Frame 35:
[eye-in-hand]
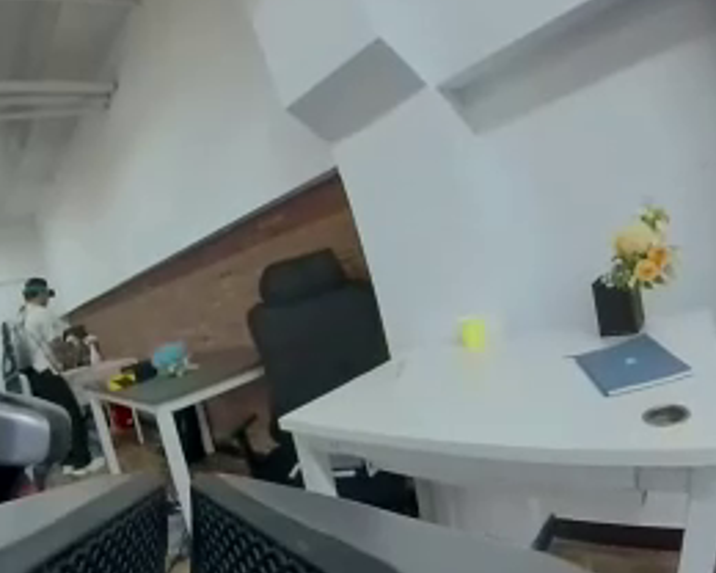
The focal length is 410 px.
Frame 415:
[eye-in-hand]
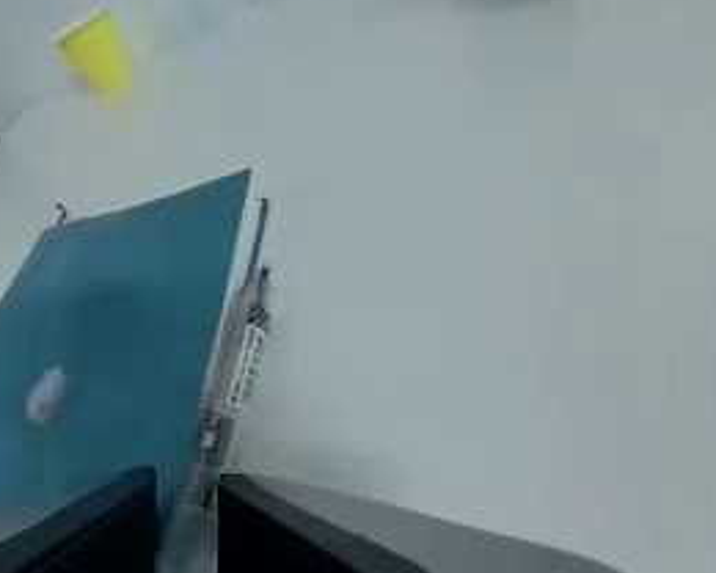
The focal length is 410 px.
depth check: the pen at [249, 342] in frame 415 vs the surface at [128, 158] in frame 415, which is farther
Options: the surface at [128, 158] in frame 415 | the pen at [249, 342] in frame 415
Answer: the surface at [128, 158] in frame 415
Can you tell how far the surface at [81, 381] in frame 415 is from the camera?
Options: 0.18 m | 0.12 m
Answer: 0.12 m
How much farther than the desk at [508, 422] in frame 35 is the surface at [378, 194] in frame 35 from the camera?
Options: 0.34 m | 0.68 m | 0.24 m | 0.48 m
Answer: 0.68 m
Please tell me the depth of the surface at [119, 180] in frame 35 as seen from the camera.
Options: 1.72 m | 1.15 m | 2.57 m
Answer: 2.57 m
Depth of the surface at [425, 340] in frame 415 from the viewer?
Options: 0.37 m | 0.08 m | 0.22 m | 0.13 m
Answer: 0.13 m
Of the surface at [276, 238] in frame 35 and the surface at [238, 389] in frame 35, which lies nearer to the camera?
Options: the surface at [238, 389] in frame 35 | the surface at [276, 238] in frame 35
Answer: the surface at [276, 238] in frame 35
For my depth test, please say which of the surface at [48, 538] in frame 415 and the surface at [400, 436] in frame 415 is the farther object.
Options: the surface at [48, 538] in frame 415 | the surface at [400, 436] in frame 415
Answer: the surface at [400, 436] in frame 415
